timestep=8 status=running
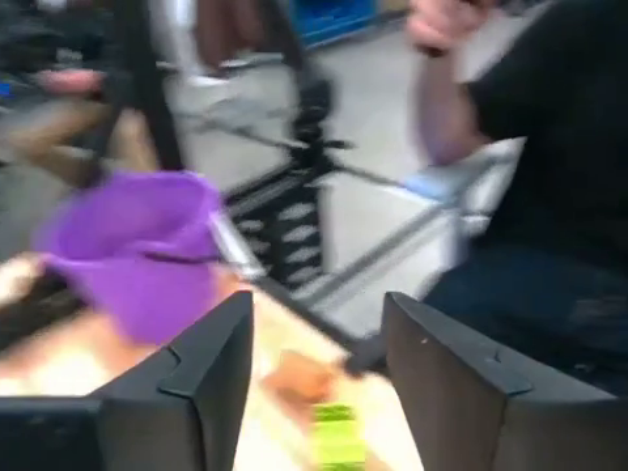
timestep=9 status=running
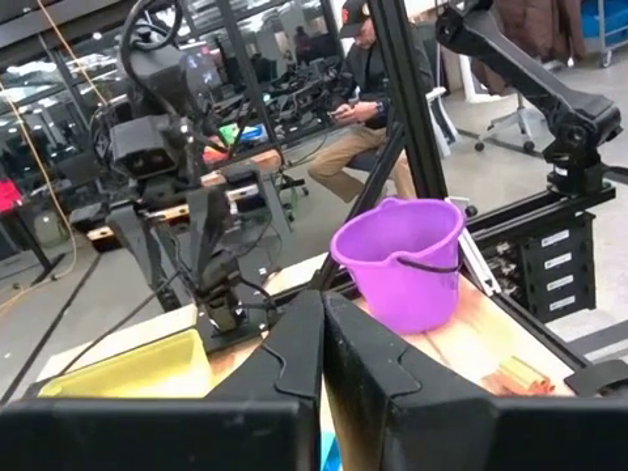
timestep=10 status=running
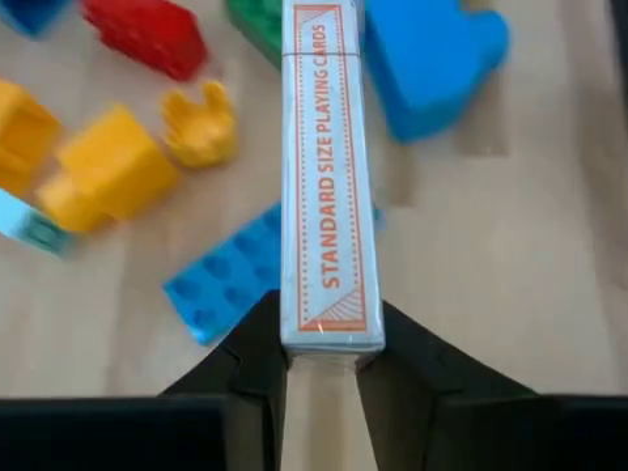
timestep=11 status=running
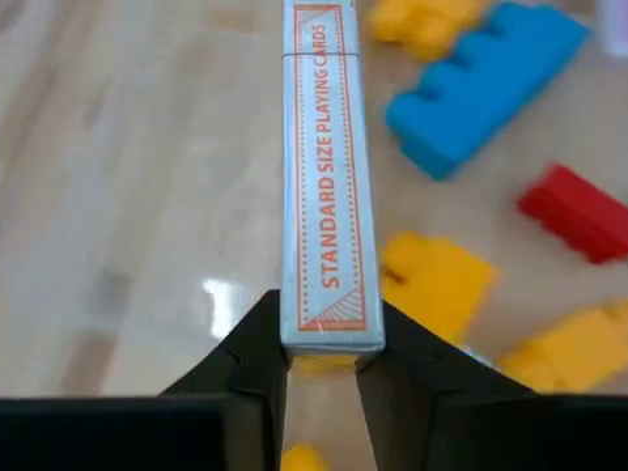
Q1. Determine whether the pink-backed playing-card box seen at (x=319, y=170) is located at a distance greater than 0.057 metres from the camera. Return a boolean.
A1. true

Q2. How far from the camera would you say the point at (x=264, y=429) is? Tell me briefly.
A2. The camera is 0.064 metres from the point at (x=264, y=429).

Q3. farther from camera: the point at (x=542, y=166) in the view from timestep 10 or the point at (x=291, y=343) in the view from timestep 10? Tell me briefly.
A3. The point at (x=542, y=166) in the view from timestep 10, it's more distant.

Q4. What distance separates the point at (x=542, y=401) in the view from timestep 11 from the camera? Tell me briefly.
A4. Close to 0.041 metres.

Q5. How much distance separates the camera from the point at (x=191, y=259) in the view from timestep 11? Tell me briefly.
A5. It's 0.278 metres away.

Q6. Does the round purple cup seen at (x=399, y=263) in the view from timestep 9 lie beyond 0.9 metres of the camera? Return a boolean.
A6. false

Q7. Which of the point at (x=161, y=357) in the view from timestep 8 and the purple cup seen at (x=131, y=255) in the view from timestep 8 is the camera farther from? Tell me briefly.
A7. That's the purple cup seen at (x=131, y=255) in the view from timestep 8.

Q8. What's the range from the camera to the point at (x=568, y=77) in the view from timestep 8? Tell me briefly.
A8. Roughly 0.614 metres from the viewpoint.

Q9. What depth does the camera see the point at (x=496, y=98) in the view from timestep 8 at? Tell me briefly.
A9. Depth: 0.666 metres.

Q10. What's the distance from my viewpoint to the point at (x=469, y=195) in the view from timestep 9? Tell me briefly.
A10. I'd estimate 2.778 metres.

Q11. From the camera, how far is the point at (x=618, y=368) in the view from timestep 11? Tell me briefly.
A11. The depth is 0.227 metres.

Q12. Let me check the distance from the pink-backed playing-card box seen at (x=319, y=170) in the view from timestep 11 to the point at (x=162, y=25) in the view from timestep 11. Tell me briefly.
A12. Estimated: 0.313 metres.

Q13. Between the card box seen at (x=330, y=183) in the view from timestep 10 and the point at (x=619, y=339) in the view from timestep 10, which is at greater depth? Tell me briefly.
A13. The point at (x=619, y=339) in the view from timestep 10 is further.

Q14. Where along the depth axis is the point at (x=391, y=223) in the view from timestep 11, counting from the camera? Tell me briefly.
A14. Depth: 0.281 metres.

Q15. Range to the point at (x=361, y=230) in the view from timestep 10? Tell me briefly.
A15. It's roughly 0.081 metres from the lens.

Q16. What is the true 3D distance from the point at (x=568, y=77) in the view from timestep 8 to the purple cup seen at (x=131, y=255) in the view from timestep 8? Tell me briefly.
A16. Just about 0.622 metres.

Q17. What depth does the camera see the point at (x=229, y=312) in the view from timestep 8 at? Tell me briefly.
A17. I'd estimate 0.090 metres.

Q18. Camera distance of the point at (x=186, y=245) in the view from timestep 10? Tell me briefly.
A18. 0.200 metres.

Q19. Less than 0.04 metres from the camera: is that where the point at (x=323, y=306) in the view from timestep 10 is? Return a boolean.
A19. false

